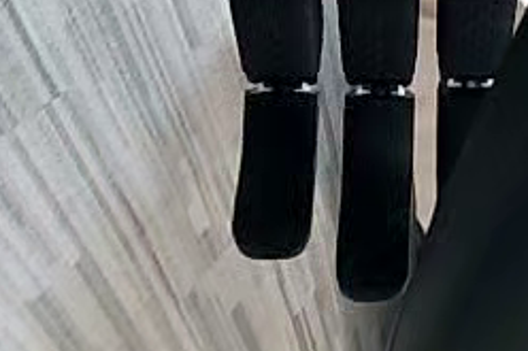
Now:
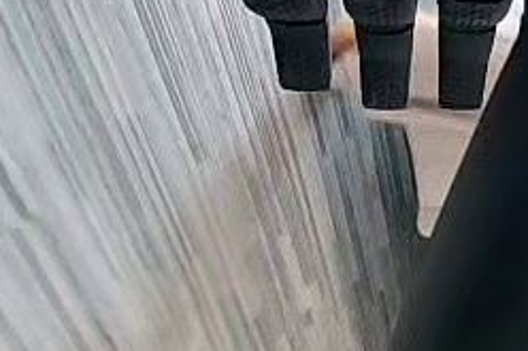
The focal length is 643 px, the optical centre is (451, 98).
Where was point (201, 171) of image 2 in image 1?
[195, 56]
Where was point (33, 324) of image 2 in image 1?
[65, 185]
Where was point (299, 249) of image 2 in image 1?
hidden
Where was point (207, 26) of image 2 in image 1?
out of view
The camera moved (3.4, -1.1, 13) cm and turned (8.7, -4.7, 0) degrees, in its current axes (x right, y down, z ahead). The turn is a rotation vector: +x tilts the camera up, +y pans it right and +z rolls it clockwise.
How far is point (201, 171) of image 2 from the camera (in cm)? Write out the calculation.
Match in image 1: (195, 56)
Lens distortion: small
With the camera's turn undone = (195, 56) rotated by (-8.7, 4.7, 0) degrees = (254, 154)
Disparity in x = 254 - 201 = 53 px
Pixels from centre = 254 - 451 = -197 px
Depth = (focal length * move right - pixels from centre * move ahead) / disparity = (643 * 3.4 - (-197) * 13) / 53 = (2186.2 - (-2561)) / 53 = 4747.2 / 53 = 89.6 cm
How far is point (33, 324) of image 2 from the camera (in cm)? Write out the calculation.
Match in image 1: (65, 185)
Lens distortion: small
With the camera's turn undone = (65, 185) rotated by (-8.7, 4.7, 0) degrees = (123, 281)
Disparity in x = 123 - 33 = 90 px
Pixels from centre = 123 - 451 = -328 px
Depth = (focal length * move right - pixels from centre * move ahead) / disparity = (643 * 3.4 - (-328) * 13) / 90 = (2186.2 - (-4264)) / 90 = 6450.2 / 90 = 71.7 cm
